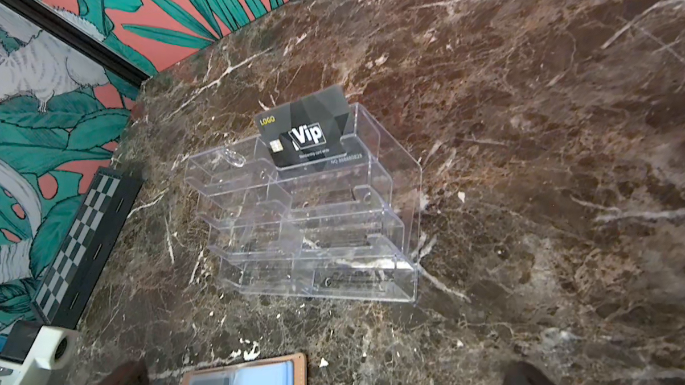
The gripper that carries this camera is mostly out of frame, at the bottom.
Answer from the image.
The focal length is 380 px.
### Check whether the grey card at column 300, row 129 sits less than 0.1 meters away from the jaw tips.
Nope.

